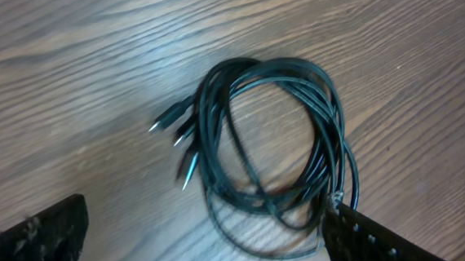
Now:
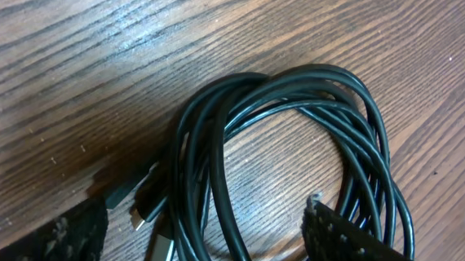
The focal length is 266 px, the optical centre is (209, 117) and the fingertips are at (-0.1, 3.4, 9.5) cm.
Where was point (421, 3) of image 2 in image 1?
[374, 27]
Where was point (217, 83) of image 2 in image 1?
[231, 63]
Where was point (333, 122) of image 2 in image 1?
[305, 97]
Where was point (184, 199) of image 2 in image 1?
[206, 123]
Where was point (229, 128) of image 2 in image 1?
[236, 88]
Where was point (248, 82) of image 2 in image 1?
[248, 63]
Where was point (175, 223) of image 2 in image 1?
[200, 139]
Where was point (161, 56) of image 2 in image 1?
[199, 45]
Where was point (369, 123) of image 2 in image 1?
[331, 101]
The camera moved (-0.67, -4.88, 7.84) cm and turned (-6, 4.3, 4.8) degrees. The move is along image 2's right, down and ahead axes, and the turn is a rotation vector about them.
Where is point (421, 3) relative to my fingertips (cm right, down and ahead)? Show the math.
Same point in image 1: (374, 27)
Lens distortion: small
With the camera's turn undone = (374, 27) rotated by (6, -4.3, -4.8) degrees = (345, -14)
Shift in x = 345 - 421 = -76 px
Pixels from centre = 345 - 209 = 136 px
Depth = (focal length * move right - pixels from centre * move ahead) / shift = (266 * (-0.67) - 136 * 7.84) / (-76) = (-178.22 - 1066.24) / (-76) = -1244.46 / (-76) = 16.4 cm
Right of the camera ≈ 13.3 cm
Down from the camera ≈ -7.1 cm
Offset = (right, down, depth) - fingertips = (13.3, -7.1, 16.4) - (-0.1, 3.4, 9.5) = (13.4, -10.5, 6.9) cm
Between the fingers? no
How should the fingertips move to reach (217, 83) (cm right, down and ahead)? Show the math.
Same point in image 1: (231, 63)
Lens distortion: small
With the camera's turn undone = (231, 63) rotated by (6, -4.3, -4.8) degrees = (205, 33)
Shift in y = 33 - 83 = -50 px
Pixels from centre = 33 - 117 = -84 px
Depth = (focal length * move down - pixels from centre * move ahead) / shift = (266 * (-4.88) - (-84) * 7.84) / (-50) = (-1298.08 - (-658.56)) / (-50) = -639.52 / (-50) = 12.8 cm
Right of the camera = (x - centre x) * depth / focal length = (217 - 209) * 12.8 / 266 = 0.4 cm
Down from the camera = (y - centre y) * depth / focal length = (83 - 117) * 12.8 / 266 = -1.6 cm
Offset = (right, down, depth) - fingertips = (0.4, -1.6, 12.8) - (-0.1, 3.4, 9.5) = (0.5, -5.0, 3.3) cm
Between the fingers? no
